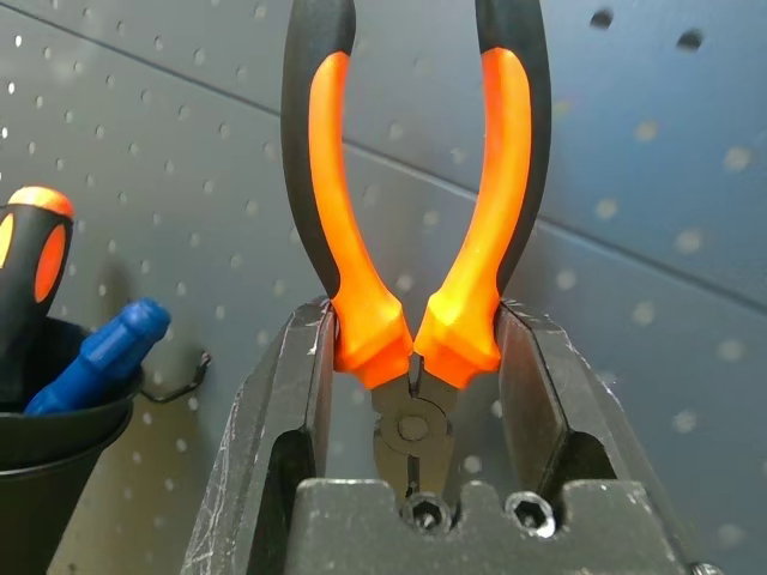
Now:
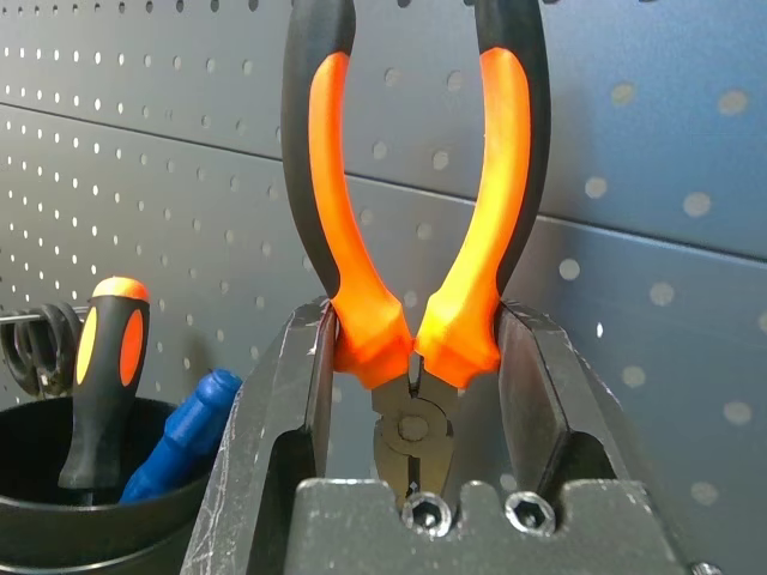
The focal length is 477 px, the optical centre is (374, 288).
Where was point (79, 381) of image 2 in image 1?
out of view
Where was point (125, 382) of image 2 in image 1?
[38, 298]
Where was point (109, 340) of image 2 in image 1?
[27, 252]
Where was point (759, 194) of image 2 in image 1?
[654, 212]
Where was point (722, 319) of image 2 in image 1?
[609, 309]
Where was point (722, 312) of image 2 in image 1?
[610, 304]
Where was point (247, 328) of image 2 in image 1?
[176, 263]
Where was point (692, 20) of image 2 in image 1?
[630, 55]
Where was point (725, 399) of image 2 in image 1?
[599, 375]
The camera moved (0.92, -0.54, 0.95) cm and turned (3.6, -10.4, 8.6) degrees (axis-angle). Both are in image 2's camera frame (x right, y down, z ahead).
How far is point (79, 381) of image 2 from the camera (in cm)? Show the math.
In image 1: out of view, so can't triangulate
Estimated depth: about 18.1 cm
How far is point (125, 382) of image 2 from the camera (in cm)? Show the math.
In image 1: (38, 298)
Lens distortion: small
Corrected for the turn = (38, 298) rotated by (-3.6, 10.4, -8.6) degrees = (159, 365)
Parallax in x = 159 - 125 = 34 px
Pixels from centre = 159 - 374 = -215 px
Depth = (focal length * move right - pixels from centre * move ahead) / parallax = (477 * 0.92 - (-215) * 0.95) / 34 = (438.84 - (-204.25)) / 34 = 643.09 / 34 = 18.9 cm
